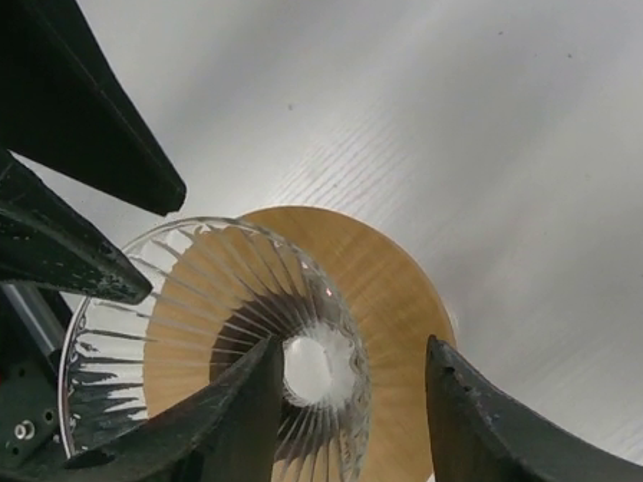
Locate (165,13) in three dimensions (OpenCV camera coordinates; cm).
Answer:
(-11.0, -16.1, 41.9)

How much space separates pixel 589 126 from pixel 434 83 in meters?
0.092

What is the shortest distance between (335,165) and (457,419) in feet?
0.874

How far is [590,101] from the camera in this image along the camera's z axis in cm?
30.0

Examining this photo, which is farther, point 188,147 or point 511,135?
point 188,147

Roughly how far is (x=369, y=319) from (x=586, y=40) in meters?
0.224

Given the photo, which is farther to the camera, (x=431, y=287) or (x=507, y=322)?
(x=507, y=322)

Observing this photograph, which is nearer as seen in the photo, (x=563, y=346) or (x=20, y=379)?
(x=563, y=346)

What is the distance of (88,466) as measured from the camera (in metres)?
0.069

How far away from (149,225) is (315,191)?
0.416 feet

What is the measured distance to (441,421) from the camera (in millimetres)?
121

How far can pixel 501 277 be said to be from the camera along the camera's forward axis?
30.7cm

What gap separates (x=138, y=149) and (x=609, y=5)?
0.278m

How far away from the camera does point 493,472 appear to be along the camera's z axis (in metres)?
0.074

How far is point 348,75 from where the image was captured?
0.358 metres

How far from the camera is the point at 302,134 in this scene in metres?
0.366

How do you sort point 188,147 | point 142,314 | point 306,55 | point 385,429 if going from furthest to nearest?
point 188,147, point 306,55, point 142,314, point 385,429

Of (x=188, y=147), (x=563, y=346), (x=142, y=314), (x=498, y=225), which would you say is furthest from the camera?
(x=188, y=147)

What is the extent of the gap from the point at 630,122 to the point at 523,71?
66 mm

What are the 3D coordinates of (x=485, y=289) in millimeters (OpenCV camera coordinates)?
(93, 27, 310)

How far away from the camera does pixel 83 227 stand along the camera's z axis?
0.128 m

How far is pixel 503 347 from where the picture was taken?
0.992 feet

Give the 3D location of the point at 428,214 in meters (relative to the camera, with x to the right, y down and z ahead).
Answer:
(0.063, -0.015, 0.328)
